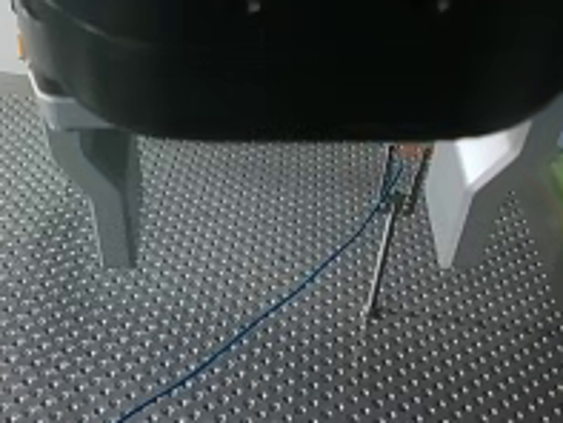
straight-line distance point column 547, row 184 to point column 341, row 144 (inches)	9.5
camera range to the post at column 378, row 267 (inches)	29.8
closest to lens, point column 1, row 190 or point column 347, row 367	point column 347, row 367
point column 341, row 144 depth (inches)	41.4
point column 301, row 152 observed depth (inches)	40.3
